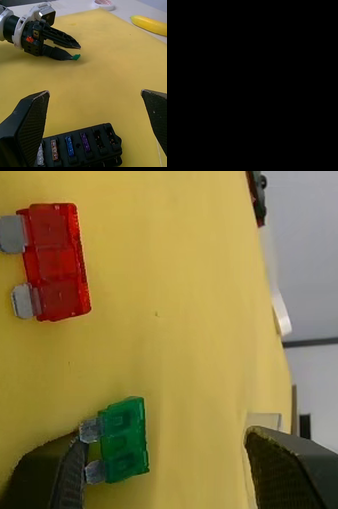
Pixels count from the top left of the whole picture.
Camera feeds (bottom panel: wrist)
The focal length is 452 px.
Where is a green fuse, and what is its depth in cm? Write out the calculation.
Position in the image: (120, 439)
Endpoints: (110, 405), (115, 482)
Size in the image = sqrt((115 - 110)**2 + (482 - 405)**2) = 77 px
True size ~ 1.7 cm
Depth = focal length * true size / size in the image = 452 * 1.7 / 77 = 10.0 cm
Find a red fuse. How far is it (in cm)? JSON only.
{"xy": [50, 261], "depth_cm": 8.3}
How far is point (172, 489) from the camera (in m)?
0.145
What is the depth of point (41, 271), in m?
0.082
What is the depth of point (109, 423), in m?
0.099
